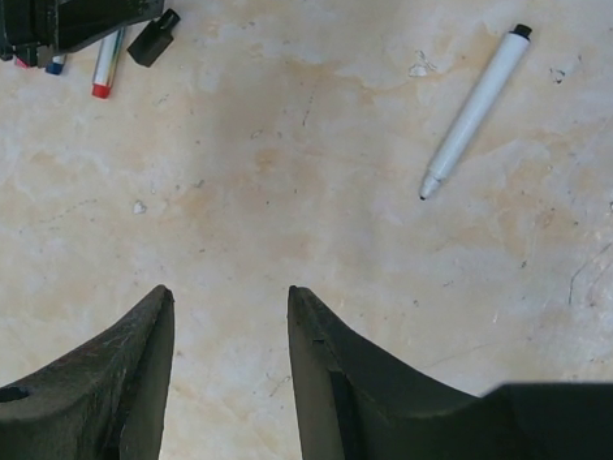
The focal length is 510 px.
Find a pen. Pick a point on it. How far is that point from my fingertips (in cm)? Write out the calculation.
Where the fingertips would meet: at (233, 293), depth ≈ 14.9 cm
Pen: at (484, 95), depth ≈ 22.2 cm
Ahead = object depth − fingertip depth = 22.2 − 14.9 = 7.3 cm
Right of the fingertips ≈ 10.9 cm
Down from the fingertips ≈ -7.6 cm
Straight-line distance = √(ahead² + right² + down²) = √(7.3² + 10.9² + (-7.6)²) = 15.2 cm
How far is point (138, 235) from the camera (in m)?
0.306
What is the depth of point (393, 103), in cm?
24.4
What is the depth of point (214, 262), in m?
0.288
